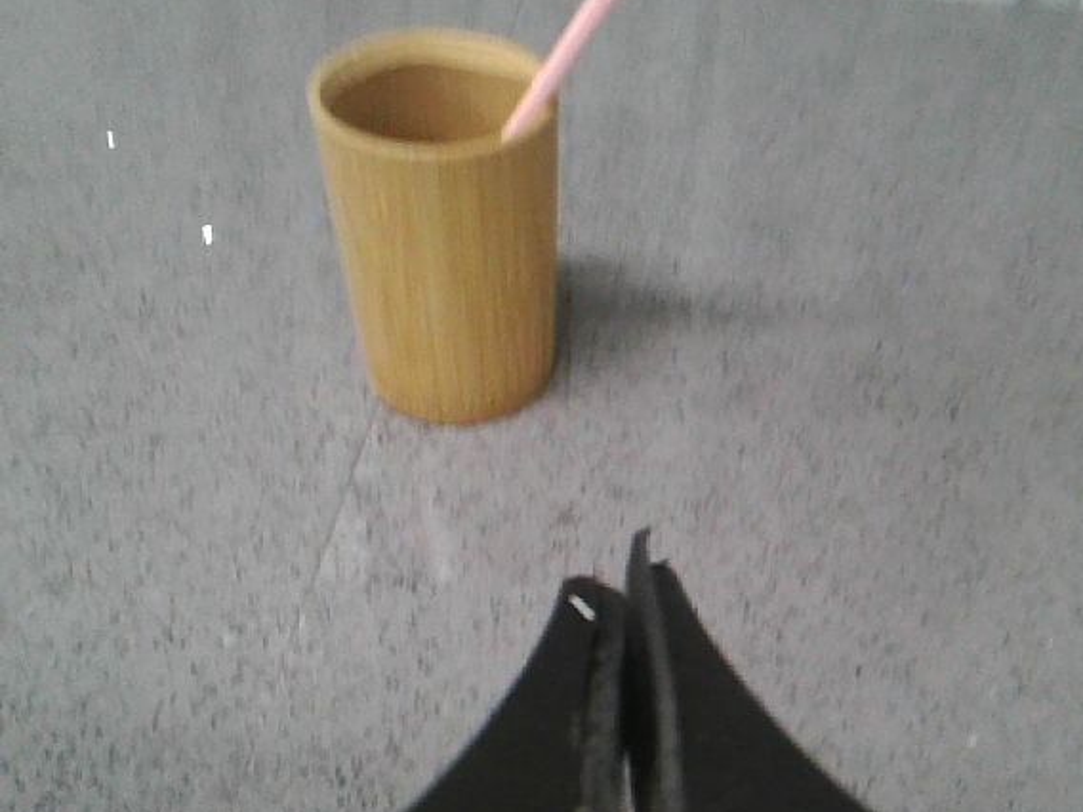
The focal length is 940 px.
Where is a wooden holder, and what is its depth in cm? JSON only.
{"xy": [443, 208], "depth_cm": 29.7}
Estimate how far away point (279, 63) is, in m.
0.576
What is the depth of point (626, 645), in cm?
9.4
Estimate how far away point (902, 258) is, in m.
0.464
